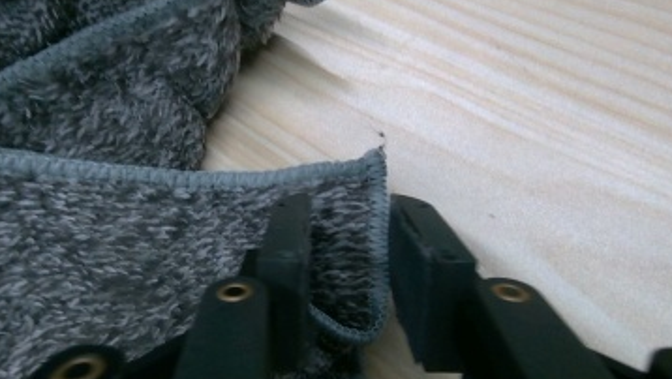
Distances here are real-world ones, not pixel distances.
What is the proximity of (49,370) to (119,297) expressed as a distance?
1.61 inches

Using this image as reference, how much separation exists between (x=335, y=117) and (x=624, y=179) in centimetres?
9.2

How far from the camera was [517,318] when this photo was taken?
0.064 meters

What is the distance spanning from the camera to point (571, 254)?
0.395 feet

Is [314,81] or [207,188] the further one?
[314,81]

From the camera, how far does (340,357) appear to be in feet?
0.298

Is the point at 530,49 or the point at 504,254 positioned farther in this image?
the point at 530,49

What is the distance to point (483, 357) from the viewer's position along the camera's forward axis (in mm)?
63

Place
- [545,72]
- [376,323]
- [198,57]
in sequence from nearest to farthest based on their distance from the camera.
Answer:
[376,323] < [198,57] < [545,72]

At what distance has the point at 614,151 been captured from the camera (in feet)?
0.428

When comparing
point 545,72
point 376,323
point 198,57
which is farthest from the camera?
point 545,72

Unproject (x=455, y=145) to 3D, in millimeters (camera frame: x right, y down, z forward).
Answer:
(39, -14, 138)

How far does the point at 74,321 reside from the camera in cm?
8.9

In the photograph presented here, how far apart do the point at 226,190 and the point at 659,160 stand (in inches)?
5.08

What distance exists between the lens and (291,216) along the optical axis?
8.9 cm

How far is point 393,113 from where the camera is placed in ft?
0.476

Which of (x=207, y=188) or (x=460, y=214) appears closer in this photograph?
(x=207, y=188)

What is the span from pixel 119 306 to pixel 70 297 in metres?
0.011

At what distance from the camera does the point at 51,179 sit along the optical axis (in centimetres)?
9.1

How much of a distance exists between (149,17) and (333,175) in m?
0.060

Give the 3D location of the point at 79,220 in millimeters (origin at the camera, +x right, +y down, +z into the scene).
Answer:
(-61, 7, 93)

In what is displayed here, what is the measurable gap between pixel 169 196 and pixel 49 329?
1.58 inches

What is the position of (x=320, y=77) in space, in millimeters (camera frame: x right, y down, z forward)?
(-6, -42, 154)
